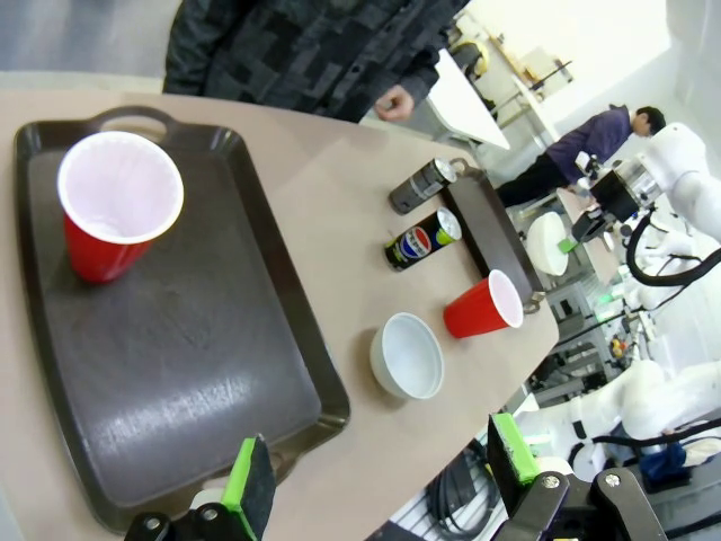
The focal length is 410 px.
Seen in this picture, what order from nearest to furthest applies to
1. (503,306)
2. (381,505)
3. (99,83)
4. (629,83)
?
(381,505) → (503,306) → (99,83) → (629,83)

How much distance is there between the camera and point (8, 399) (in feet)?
0.728

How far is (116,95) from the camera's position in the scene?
0.379m

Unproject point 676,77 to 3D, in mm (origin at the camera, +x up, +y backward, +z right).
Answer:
(2410, -3311, 3871)

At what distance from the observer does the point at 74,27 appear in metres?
1.151

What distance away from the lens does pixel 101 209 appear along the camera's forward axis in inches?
11.79

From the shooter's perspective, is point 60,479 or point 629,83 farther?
point 629,83

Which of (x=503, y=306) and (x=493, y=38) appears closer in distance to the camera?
(x=503, y=306)

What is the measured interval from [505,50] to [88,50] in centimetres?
435.9

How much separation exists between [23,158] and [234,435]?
0.335 meters

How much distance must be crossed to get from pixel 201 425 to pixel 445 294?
57.5 cm

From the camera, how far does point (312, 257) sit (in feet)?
1.819

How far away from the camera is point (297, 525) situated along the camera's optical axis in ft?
1.227

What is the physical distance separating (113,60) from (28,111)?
4.484 ft

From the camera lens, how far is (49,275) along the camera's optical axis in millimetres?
280

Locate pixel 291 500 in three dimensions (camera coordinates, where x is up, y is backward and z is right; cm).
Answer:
(-23.2, -38.3, -6.4)

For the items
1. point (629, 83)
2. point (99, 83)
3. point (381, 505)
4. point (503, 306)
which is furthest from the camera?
point (629, 83)

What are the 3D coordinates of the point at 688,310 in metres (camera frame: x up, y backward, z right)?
(-0.267, -2.652, 2.889)

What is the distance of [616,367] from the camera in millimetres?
2054

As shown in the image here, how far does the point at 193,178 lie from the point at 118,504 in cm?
34.4

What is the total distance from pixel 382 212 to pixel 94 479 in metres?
0.619

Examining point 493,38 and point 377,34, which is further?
point 493,38

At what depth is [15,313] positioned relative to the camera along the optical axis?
24.8 cm
